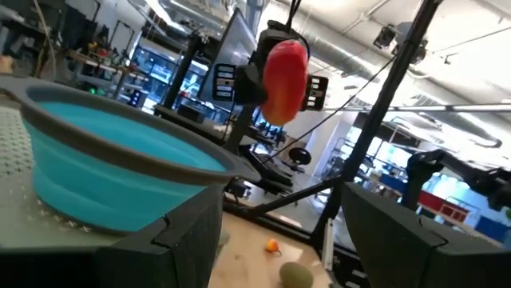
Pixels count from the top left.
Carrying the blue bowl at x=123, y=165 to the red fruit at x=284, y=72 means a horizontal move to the right in the frame.
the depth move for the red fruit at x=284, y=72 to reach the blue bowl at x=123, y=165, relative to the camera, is closer
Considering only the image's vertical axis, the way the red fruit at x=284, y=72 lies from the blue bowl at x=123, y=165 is up.
